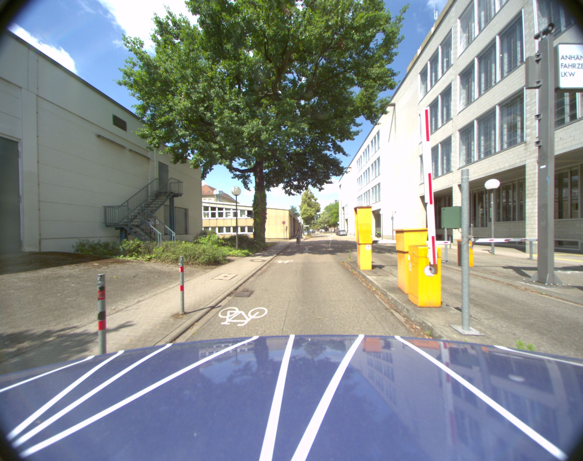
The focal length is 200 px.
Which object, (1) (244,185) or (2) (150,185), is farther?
(1) (244,185)

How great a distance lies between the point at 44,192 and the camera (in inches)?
329

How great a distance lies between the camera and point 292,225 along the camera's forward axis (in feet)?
155

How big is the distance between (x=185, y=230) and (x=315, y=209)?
105ft

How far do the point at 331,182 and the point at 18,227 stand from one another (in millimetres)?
17982

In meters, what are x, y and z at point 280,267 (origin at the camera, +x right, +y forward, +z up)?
(-0.54, 9.00, -1.54)

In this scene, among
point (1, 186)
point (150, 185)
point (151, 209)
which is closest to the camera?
point (1, 186)

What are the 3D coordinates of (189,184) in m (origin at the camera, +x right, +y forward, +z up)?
(-9.20, 18.27, 4.33)

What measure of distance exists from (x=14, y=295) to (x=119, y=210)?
28.8ft

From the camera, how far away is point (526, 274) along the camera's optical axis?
6.55m

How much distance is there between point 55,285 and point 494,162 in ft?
67.7

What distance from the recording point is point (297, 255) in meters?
12.7

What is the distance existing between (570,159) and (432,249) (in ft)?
45.2

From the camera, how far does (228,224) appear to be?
33320mm

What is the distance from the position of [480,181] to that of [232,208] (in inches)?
1172

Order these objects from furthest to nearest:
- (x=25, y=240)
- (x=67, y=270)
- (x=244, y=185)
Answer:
(x=244, y=185)
(x=25, y=240)
(x=67, y=270)

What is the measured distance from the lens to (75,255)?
8.71 m

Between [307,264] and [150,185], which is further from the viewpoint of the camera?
[150,185]

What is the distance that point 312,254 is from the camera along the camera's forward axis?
39.8ft

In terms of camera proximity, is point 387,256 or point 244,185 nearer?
point 387,256

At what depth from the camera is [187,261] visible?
25.2 feet

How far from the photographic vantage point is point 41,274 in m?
5.65

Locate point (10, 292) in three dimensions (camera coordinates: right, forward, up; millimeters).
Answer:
(-6048, 4382, -1281)
